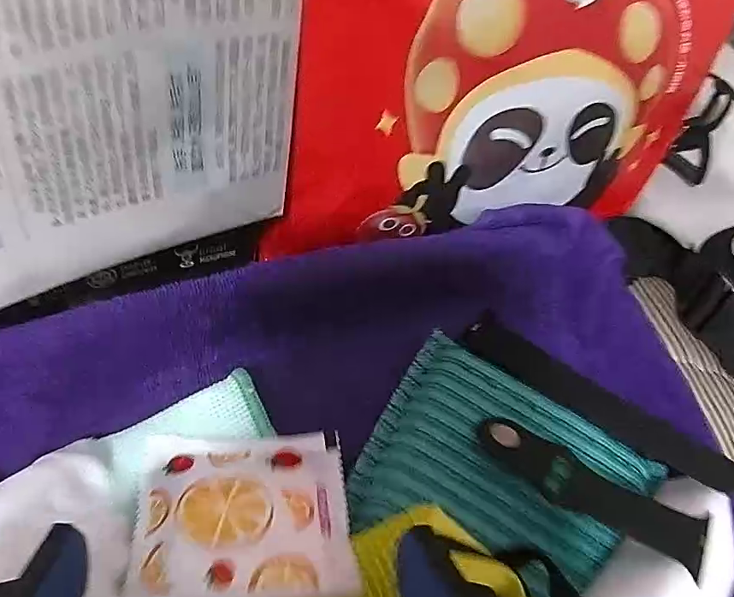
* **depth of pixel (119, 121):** 125 millimeters
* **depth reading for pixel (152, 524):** 124 millimeters
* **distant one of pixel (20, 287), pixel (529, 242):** pixel (529, 242)
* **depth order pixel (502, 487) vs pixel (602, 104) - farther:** pixel (602, 104)
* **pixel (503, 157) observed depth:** 206 millimeters
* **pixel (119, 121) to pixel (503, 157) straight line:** 145 millimeters
